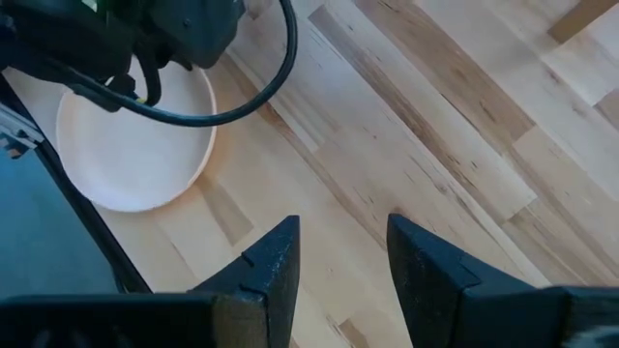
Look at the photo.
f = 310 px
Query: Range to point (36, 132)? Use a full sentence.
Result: Point (36, 132) has a depth from the camera of 37 centimeters.
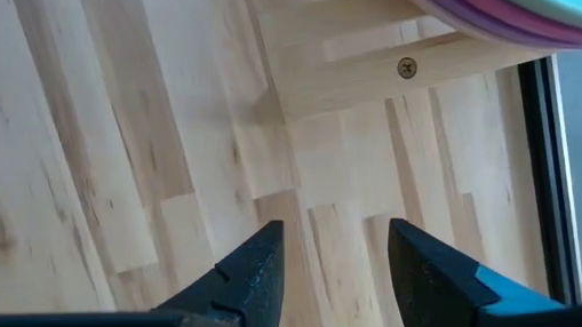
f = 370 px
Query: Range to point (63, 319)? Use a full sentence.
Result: Point (63, 319) has a depth from the camera of 4 centimeters.
